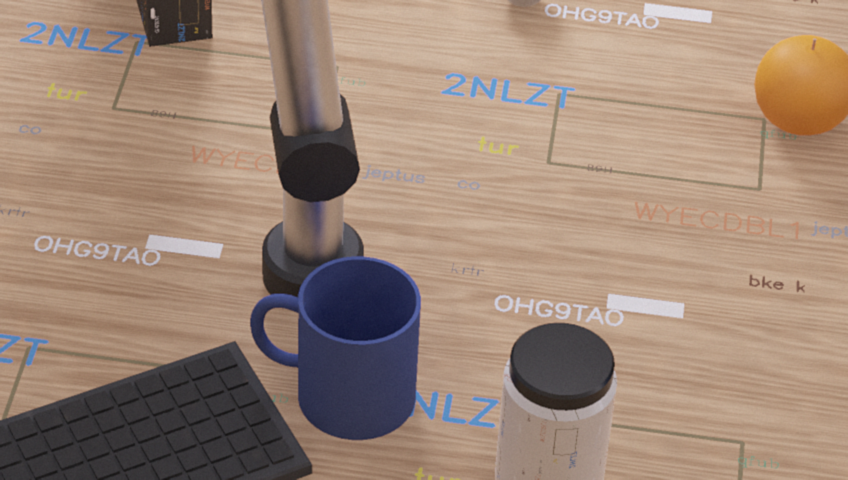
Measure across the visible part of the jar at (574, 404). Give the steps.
Real span ≈ 7.4 cm
Endpoints: (502, 398), (613, 408)
Span in pixels = √((613 − 502)² + (408 − 398)²) = 111 px
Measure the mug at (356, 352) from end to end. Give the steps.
Real span ≈ 12.6 cm
Endpoints: (312, 272), (398, 426)
Span in pixels = √((398 − 312)² + (426 − 272)²) = 176 px
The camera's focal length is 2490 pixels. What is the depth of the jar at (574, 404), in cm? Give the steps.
Distance from the camera = focal length × real span ÷ span in pixels = 2490 × 7.4 ÷ 111 = 166.0 cm
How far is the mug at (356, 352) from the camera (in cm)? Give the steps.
Distance from the camera = focal length × real span ÷ span in pixels = 2490 × 12.6 ÷ 176 = 178.3 cm
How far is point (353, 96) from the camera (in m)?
2.022
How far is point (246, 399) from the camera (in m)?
1.760
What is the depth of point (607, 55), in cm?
207.2
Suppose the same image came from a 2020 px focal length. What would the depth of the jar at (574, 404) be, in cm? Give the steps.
Distance from the camera = focal length × real span ÷ span in pixels = 2020 × 7.4 ÷ 111 = 134.7 cm
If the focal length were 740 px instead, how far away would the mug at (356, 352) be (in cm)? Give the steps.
Distance from the camera = focal length × real span ÷ span in pixels = 740 × 12.6 ÷ 176 = 53.0 cm
